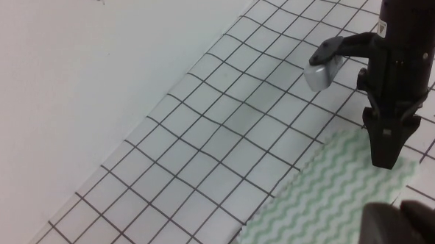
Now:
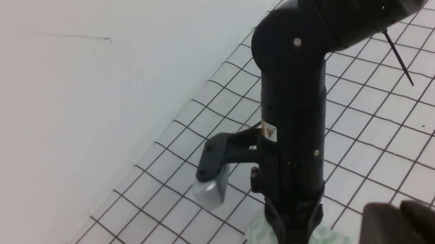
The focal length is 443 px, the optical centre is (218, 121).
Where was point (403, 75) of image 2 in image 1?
hidden
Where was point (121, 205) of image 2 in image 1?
[109, 182]
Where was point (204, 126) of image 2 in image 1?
[201, 103]
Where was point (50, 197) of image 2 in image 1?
[32, 171]
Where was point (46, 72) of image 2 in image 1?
[31, 34]
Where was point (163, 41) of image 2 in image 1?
[161, 7]
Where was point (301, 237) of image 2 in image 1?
moved
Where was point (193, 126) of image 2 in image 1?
[189, 101]
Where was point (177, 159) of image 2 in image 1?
[171, 136]
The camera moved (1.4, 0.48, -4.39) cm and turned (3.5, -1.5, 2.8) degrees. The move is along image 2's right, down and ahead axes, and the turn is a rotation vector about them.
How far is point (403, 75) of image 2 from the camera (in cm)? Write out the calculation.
In image 1: hidden, so can't triangulate
Depth ≈ 68.9 cm
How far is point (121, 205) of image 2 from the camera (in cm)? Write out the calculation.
In image 1: (109, 182)
Lens distortion: small
With the camera's turn undone = (109, 182) rotated by (-3.5, 1.5, -2.8) degrees = (124, 214)
Shift in y = 214 - 205 = 9 px, too small to triangulate
Depth ≈ 65.5 cm
